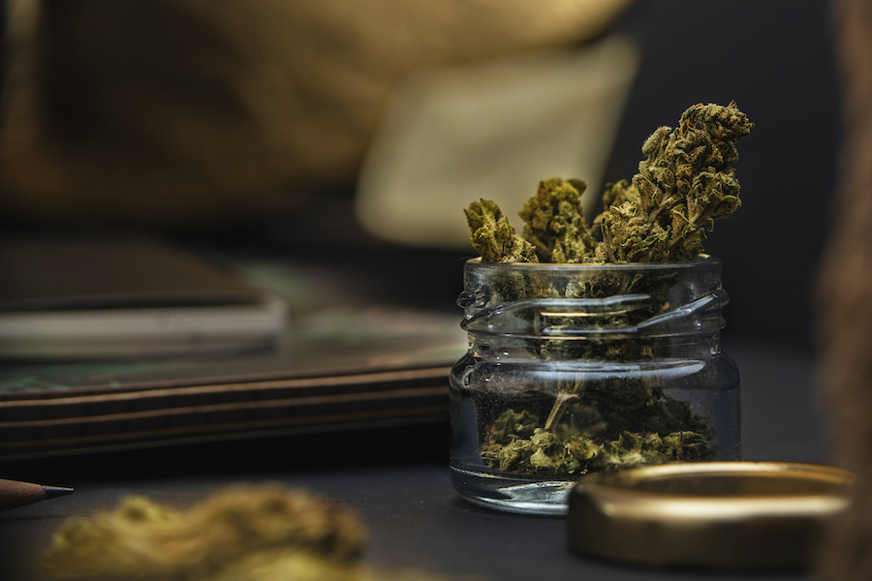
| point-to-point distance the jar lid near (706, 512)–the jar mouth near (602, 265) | 5.5 cm |
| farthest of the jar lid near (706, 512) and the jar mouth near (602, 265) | The jar mouth |
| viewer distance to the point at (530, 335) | 26.7 cm |
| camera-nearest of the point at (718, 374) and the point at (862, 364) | The point at (862, 364) |
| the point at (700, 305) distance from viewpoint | 26.7 cm |
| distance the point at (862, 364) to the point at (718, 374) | 8.2 cm |
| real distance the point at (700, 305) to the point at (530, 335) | 3.1 cm |
